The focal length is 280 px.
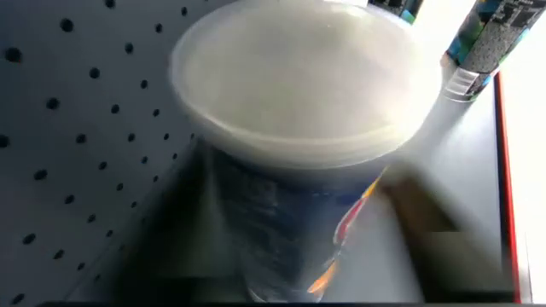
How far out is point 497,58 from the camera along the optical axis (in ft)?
1.065

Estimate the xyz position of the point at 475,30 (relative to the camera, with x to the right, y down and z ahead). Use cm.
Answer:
(23.2, -14.7, 31.4)

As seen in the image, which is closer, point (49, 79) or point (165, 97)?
point (49, 79)

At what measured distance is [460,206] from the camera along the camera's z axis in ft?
0.891

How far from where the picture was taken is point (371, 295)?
226 millimetres

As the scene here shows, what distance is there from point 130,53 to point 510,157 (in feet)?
1.293

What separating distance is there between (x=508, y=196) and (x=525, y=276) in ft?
0.274

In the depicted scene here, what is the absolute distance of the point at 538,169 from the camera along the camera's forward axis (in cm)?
31.8

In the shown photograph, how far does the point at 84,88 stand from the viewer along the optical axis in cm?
15.3

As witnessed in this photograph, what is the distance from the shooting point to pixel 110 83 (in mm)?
167

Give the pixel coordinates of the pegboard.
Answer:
[69, 128]

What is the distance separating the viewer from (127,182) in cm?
20.7

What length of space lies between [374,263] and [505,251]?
0.117 meters

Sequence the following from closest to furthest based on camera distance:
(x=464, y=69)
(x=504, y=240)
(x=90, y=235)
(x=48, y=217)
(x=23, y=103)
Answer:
(x=23, y=103) < (x=48, y=217) < (x=90, y=235) < (x=504, y=240) < (x=464, y=69)

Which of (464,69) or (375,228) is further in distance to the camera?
(464,69)

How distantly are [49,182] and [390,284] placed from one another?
0.250 meters

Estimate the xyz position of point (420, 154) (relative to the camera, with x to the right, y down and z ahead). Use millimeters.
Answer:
(168, -5, 314)

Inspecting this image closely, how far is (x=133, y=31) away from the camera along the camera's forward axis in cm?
17.0
